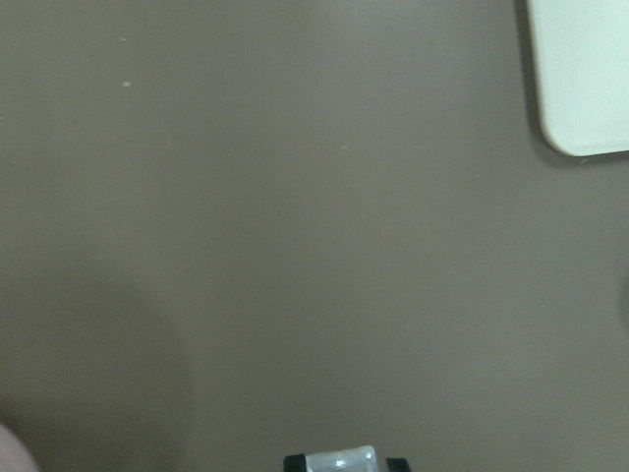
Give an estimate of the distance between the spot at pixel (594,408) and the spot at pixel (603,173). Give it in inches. Close to 8.3 in.
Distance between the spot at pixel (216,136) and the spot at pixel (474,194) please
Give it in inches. I get 8.6 in.
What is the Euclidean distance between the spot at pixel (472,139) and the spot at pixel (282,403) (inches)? I'd say 10.6 in.
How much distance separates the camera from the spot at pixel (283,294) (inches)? Close to 14.3 in.
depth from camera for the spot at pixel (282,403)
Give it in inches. 14.2 in from the camera.
